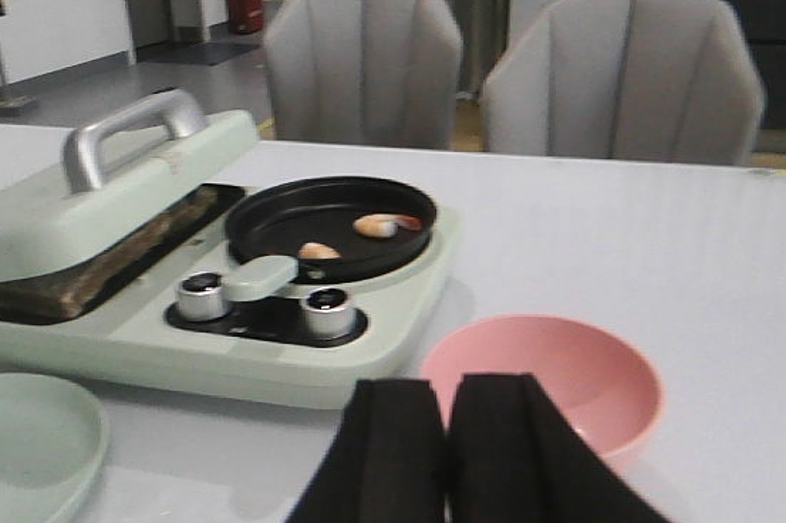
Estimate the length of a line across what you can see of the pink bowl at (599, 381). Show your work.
Physical size: about 12.9 cm
Edge pixels: (433, 350), (659, 410)
Size in pixels = sqrt((659 - 433)^2 + (410 - 350)^2) = 234 px
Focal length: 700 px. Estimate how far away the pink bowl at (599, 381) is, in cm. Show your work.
Depth = focal length * physical size / size in pixels = 700 * 12.9 / 234 = 38.6 cm
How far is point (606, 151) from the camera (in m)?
1.334
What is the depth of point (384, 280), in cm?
48.4
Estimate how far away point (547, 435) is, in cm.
9.1
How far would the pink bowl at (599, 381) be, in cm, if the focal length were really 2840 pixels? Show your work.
Depth = focal length * physical size / size in pixels = 2840 * 12.9 / 234 = 156.6 cm
